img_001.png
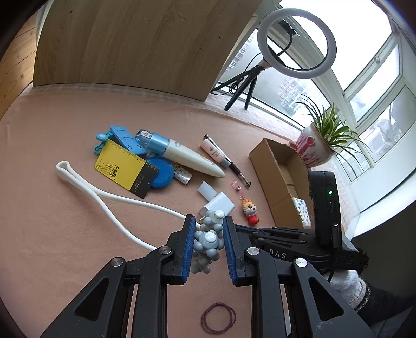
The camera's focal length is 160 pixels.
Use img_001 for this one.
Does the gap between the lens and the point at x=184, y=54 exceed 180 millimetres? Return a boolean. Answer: True
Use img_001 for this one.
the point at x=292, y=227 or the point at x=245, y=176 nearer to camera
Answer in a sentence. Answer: Of the point at x=245, y=176 and the point at x=292, y=227, the one nearer the lens is the point at x=292, y=227.
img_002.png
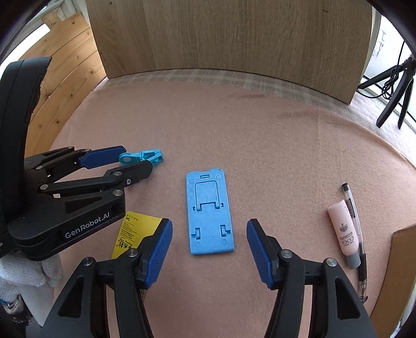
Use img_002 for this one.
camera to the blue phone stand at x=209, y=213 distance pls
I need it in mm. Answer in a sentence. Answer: Looking through the camera, the blue phone stand at x=209, y=213 is about 136 millimetres away.
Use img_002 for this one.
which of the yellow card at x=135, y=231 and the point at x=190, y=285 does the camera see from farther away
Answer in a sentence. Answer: Given the yellow card at x=135, y=231 and the point at x=190, y=285, the farther one from the lens is the yellow card at x=135, y=231.
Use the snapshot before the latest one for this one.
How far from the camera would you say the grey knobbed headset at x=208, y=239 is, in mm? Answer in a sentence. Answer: The range from the camera to the grey knobbed headset at x=208, y=239 is 103 millimetres.
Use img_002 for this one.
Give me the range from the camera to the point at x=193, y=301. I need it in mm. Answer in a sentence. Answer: Looking through the camera, the point at x=193, y=301 is about 112 millimetres away.
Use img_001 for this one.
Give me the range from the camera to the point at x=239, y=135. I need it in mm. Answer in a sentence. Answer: Along the camera's viewing axis, the point at x=239, y=135 is 432 millimetres out.
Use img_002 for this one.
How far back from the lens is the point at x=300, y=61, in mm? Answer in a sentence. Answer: Measured from the camera, the point at x=300, y=61 is 167 millimetres away.
